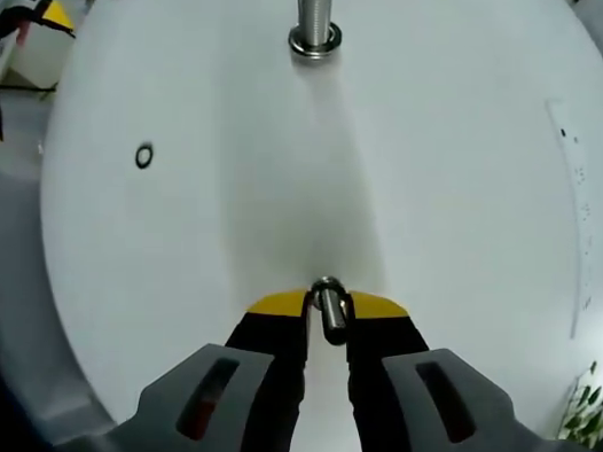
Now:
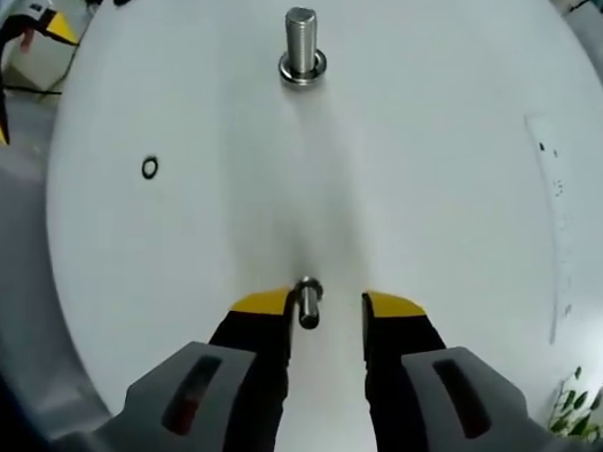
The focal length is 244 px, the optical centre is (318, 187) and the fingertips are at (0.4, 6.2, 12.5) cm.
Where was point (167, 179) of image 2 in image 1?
[163, 169]
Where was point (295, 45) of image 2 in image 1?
[308, 13]
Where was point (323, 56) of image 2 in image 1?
[338, 30]
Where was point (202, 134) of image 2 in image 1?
[202, 117]
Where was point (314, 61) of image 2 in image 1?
[328, 34]
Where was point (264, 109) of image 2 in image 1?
[271, 88]
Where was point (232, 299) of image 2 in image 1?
[244, 301]
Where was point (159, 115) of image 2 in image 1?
[158, 99]
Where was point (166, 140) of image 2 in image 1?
[164, 125]
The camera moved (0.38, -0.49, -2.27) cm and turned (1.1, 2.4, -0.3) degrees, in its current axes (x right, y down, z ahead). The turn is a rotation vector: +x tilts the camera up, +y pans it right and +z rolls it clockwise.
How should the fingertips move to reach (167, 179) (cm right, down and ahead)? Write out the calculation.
Match in image 1: (163, 169)
Lens distortion: noticeable, but triangulation still works here
Without the rotation = (163, 169) rotated by (-1.1, -2.4, 0.3) degrees = (149, 172)
Disparity in x = 149 - 167 = -18 px
Pixels from centre = 149 - 318 = -169 px
Depth = (focal length * move right - pixels from centre * move ahead) / disparity = (244 * 0.38 - (-169) * (-2.27)) / (-18) = (92.72 - 383.63) / (-18) = -290.91 / (-18) = 16.2 cm
Right of the camera: about -11.6 cm
Down from the camera: about -0.6 cm
From the fingertips = (right, down, depth) - fingertips = (-11.6, -0.6, 16.2) - (0.4, 6.2, 12.5) = (-12.0, -6.8, 3.7) cm
Would the fingertips close on that exact spot? no
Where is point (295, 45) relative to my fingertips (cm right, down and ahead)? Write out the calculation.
Match in image 1: (308, 13)
Lens distortion: too large to triangulate
Depth by eye: about 13.6 cm
Right of the camera: about -1.5 cm
Down from the camera: about -9.1 cm
From the fingertips = (right, down, depth) - fingertips = (-1.5, -9.1, 13.6) - (0.4, 6.2, 12.5) = (-1.9, -15.3, 1.1) cm
Would the fingertips close on that exact spot? no
